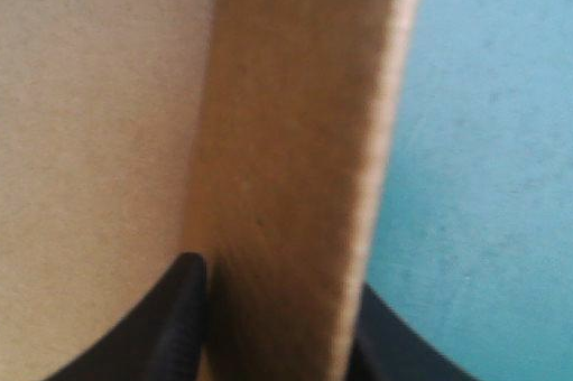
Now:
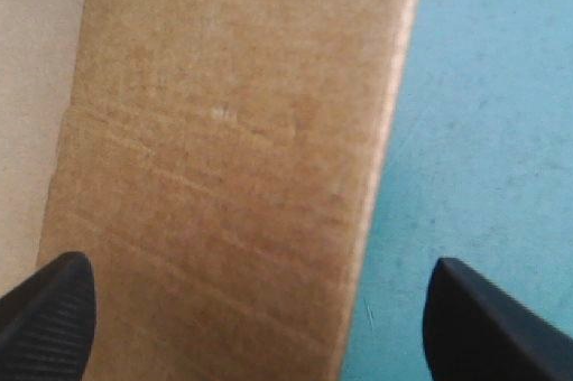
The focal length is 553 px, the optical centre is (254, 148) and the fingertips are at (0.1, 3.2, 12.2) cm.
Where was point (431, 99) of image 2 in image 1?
[435, 93]
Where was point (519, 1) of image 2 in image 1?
out of view
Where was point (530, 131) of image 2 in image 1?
[550, 127]
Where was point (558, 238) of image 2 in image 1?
out of view
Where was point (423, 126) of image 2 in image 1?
[427, 124]
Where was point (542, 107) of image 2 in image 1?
[562, 99]
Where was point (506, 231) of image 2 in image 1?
[525, 239]
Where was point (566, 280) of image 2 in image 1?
out of view
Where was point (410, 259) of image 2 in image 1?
[420, 271]
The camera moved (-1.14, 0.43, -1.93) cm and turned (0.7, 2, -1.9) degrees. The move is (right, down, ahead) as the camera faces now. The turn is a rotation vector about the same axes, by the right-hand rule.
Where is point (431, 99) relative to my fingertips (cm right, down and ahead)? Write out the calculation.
Match in image 1: (435, 93)
Lens distortion: small
Corrected for the turn = (435, 93) rotated by (-0.7, -2, 1.9) degrees = (415, 106)
Disparity in x = 415 - 431 = -16 px
Pixels from centre = 415 - 254 = 161 px
Depth = (focal length * move right - pixels from centre * move ahead) / disparity = (553 * (-1.14) - 161 * (-1.93)) / (-16) = (-630.42 - (-310.73)) / (-16) = -319.69 / (-16) = 20.0 cm
Right of the camera = (x - centre x) * depth / focal length = (431 - 254) * 20.0 / 553 = 6.4 cm
Down from the camera = (y - centre y) * depth / focal length = (99 - 148) * 20.0 / 553 = -1.8 cm
Offset = (right, down, depth) - fingertips = (6.4, -1.8, 20.0) - (0.1, 3.2, 12.2) = (6.3, -5.0, 7.8) cm
Between the fingers? no
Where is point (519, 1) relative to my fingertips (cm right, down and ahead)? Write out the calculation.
Match in image 1: out of view, so can't triangulate
Depth by eye: about 20.0 cm
Right of the camera = (x - centre x) * depth / focal length = (519 - 254) * 20.0 / 553 = 9.6 cm
Down from the camera = (y - centre y) * depth / focal length = (1 - 148) * 20.0 / 553 = -5.3 cm
Offset = (right, down, depth) - fingertips = (9.6, -5.3, 20.0) - (0.1, 3.2, 12.2) = (9.5, -8.5, 7.8) cm
Between the fingers? no
